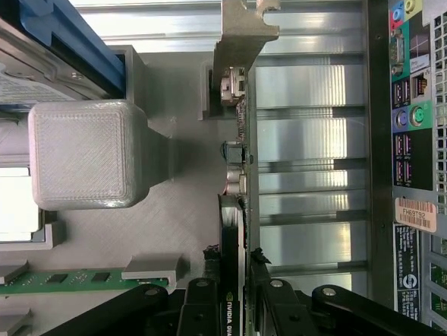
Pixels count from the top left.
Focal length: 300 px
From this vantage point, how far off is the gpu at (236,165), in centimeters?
About 14.8 centimeters.
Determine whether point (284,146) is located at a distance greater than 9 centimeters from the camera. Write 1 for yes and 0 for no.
1
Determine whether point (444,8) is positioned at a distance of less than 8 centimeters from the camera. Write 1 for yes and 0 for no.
0
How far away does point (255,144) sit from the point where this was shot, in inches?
About 8.6 inches.
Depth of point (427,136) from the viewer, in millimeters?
About 176 millimeters.
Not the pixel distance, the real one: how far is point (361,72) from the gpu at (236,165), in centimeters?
About 14.0 centimeters.
